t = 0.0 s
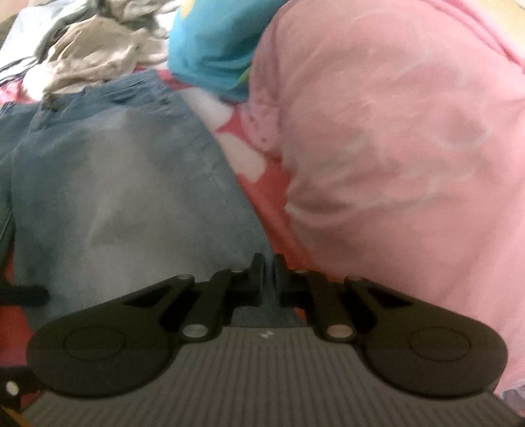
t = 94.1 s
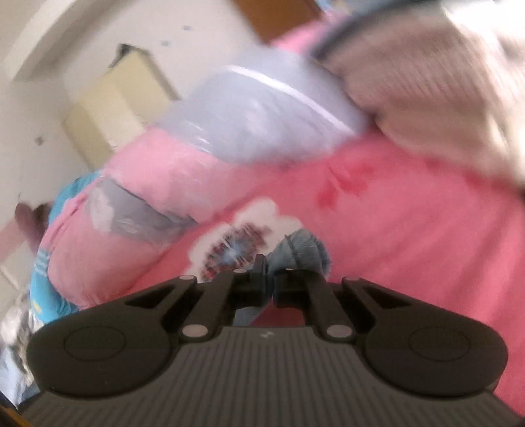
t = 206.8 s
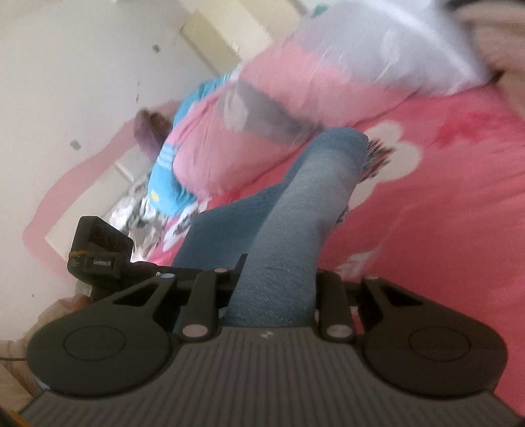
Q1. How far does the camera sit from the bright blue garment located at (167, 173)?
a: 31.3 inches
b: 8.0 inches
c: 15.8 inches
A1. a

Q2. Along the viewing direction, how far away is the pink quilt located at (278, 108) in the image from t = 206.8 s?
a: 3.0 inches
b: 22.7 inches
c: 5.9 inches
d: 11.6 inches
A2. b

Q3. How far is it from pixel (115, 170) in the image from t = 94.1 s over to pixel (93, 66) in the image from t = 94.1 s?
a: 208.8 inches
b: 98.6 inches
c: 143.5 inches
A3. b

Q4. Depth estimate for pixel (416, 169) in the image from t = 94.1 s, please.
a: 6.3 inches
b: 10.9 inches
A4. b

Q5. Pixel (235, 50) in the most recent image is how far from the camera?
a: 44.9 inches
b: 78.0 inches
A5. b

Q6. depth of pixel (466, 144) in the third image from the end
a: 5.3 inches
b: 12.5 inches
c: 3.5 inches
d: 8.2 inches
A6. c

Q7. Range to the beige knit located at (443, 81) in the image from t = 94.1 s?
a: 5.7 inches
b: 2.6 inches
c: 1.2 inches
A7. a

